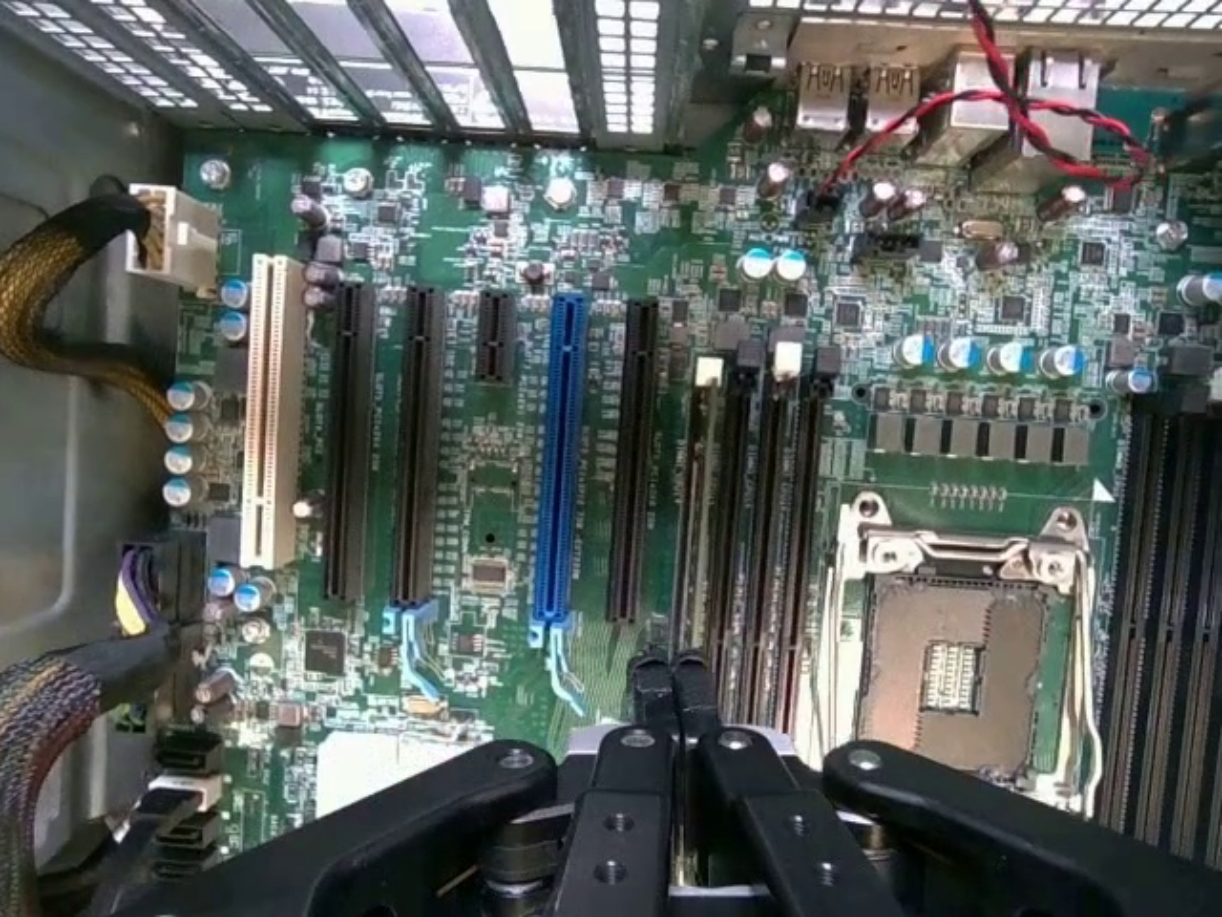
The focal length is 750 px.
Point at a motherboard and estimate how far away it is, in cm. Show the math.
Pixel: (537, 415)
Edges: (166, 491), (1127, 441)
Size in pixels = sqrt((1127 - 166)^2 + (491 - 441)^2) = 962 px
True size ≈ 27.2 cm
Distance from the camera = focal length * true size / size in pixels = 750 * 27.2 / 962 = 21.2 cm
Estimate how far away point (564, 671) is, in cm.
20.6
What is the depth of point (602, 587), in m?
0.22
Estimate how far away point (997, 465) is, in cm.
21.2
